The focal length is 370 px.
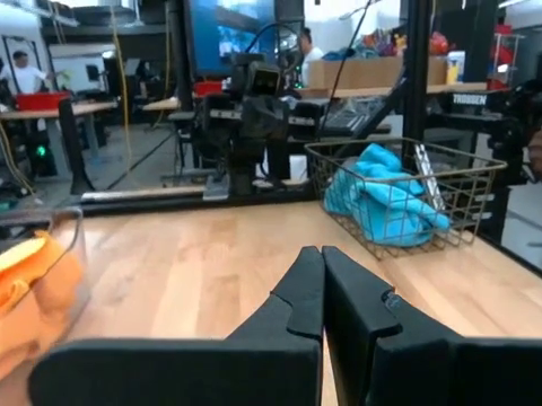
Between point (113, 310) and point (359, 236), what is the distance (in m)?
0.368

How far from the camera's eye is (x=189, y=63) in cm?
115.5

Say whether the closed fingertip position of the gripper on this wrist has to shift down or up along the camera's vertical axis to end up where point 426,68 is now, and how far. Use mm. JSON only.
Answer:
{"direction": "up", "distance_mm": 294}

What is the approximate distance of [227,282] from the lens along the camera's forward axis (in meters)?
0.485

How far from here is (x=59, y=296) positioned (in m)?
0.371

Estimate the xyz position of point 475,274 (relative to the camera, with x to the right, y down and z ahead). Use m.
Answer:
(0.262, 0.092, 0.451)

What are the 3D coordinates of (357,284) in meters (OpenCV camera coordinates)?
(0.019, 0.018, 0.078)

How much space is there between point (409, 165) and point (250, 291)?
0.460 metres

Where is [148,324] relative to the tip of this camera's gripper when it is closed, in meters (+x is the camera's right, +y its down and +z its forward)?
(-0.152, 0.116, 0.303)

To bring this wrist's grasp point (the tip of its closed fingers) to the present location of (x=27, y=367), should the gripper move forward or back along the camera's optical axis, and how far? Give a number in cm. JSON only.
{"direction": "forward", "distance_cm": 24.4}

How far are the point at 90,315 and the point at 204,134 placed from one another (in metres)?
0.297

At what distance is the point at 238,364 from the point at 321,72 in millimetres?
2411

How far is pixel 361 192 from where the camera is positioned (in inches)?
21.71

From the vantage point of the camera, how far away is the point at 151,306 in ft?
1.458

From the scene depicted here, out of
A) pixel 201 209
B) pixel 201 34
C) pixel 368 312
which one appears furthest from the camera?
pixel 201 34

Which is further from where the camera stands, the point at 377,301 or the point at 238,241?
the point at 238,241

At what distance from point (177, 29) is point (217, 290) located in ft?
3.173

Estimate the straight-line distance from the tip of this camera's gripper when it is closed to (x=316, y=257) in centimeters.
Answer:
1.4

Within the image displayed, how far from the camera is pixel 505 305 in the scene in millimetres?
391

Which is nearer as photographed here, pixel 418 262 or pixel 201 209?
pixel 418 262

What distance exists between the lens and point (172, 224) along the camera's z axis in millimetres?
683

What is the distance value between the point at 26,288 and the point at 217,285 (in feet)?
0.708

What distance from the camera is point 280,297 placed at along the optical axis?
7.3 cm

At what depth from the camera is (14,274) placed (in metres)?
0.323

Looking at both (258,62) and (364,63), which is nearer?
(258,62)

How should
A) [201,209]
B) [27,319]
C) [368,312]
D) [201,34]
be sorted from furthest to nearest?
[201,34]
[201,209]
[27,319]
[368,312]

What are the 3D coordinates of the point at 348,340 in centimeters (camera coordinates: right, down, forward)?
(1.6, 2.9, 7.5)
